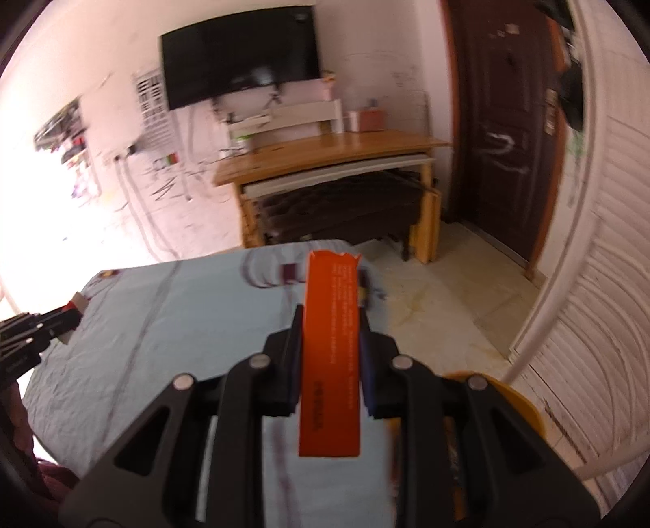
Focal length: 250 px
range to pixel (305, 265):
33.8 cm
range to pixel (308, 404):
8.2 cm
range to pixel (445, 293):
125.2 cm
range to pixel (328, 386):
8.7 cm
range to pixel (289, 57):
113.8 cm
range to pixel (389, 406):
6.6 cm
